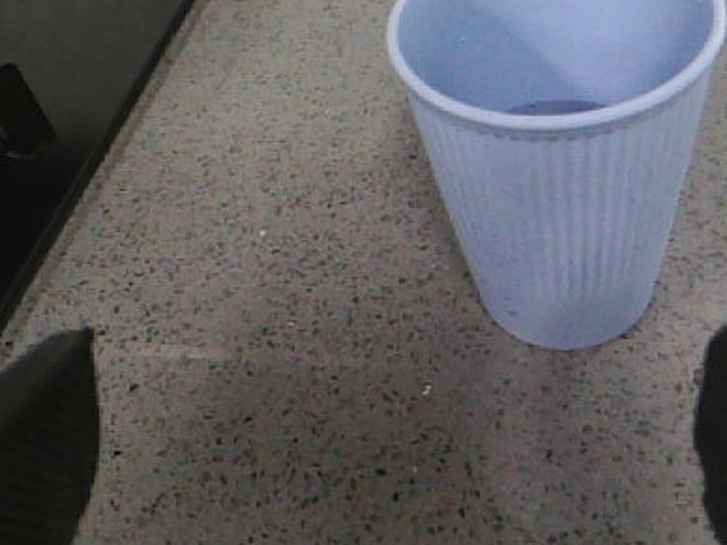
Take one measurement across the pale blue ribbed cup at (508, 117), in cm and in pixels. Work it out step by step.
Physical span ≈ 7.3 cm
Opposite edges: (409, 90), (686, 166)
Span in pixels = √((686 - 409)² + (166 - 90)²) = 287 px
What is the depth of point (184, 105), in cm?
40.2
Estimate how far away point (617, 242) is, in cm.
23.9
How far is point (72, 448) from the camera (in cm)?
9.7
